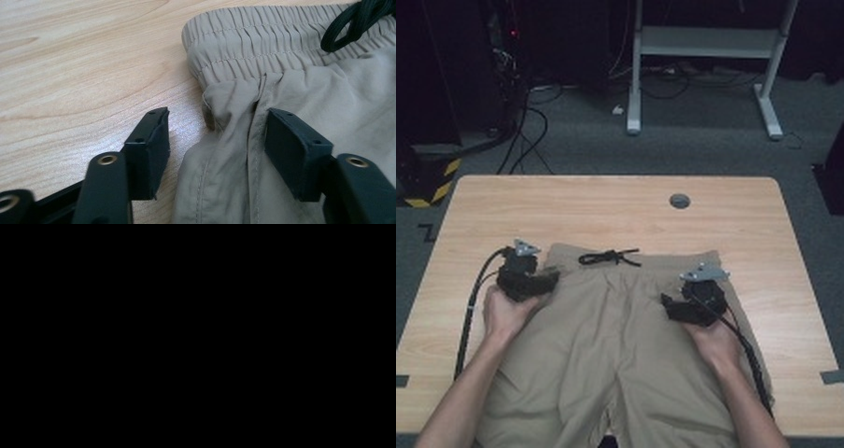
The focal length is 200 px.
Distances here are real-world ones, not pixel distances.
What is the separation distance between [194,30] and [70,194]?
0.09 metres

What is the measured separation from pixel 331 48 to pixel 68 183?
0.506 ft

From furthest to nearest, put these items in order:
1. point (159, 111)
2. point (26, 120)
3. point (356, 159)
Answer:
point (26, 120)
point (159, 111)
point (356, 159)

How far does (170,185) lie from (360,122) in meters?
0.10

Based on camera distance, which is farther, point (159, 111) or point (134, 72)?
point (134, 72)

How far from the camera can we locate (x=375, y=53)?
0.12 metres

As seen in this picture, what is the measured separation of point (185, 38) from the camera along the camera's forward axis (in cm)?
11.3

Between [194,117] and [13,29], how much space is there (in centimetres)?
14.7

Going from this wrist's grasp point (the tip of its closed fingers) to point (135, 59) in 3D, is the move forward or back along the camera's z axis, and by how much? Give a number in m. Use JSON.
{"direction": "forward", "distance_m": 0.020}

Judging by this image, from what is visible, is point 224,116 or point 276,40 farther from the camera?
point 276,40

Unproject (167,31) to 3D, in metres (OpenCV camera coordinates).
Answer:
(-0.022, -0.059, 0.147)

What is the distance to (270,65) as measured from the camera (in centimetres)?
11.4

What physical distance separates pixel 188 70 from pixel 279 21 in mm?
65

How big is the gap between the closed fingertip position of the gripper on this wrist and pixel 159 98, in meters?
0.04

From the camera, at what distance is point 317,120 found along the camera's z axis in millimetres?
97

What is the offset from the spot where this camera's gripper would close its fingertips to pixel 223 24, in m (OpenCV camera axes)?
(0.005, -0.057, 0.002)

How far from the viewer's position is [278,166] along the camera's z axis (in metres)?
0.08

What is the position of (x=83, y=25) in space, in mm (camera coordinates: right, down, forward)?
(-84, -64, 147)

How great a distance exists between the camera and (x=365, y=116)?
0.10 metres

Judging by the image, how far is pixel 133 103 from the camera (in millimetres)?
119

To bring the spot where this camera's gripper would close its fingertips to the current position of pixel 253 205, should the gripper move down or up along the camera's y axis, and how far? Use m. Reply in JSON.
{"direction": "down", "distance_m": 0.030}

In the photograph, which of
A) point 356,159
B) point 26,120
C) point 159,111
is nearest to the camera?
point 356,159

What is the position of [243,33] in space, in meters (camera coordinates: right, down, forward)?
(0.026, -0.045, 0.116)

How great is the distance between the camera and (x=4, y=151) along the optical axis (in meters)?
0.10

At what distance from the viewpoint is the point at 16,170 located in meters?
0.10

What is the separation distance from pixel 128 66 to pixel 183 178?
0.09 meters
